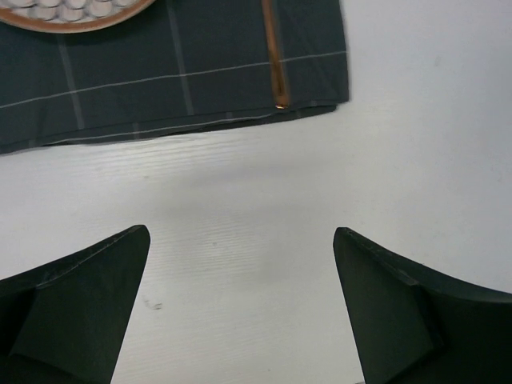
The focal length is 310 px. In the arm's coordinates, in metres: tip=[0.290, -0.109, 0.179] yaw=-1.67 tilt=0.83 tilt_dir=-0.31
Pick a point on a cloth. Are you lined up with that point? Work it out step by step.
Cloth: at (184, 67)
Where the gripper would land if it went straight down: (212, 201)
Error right in the image ~ -0.024 m
Error up in the image ~ 0.124 m
Image right, in the arm's axes = (cos(yaw), sin(yaw)) = (cos(-1.67), sin(-1.67)) = (-0.099, -0.995)
Image up, in the arm's axes = (-sin(yaw), cos(yaw)) = (0.995, -0.099)
Move = error right * image right + error up * image up = -0.024 * (-0.099, -0.995) + 0.124 * (0.995, -0.099) = (0.126, 0.012) m
Goal = tip + move = (0.290, -0.109) + (0.126, 0.012) = (0.416, -0.097) m
Length of the move = sqrt(0.126**2 + 0.012**2) = 0.127 m
Lined up (within 0.02 m)? 0.127 >= 0.02, so no
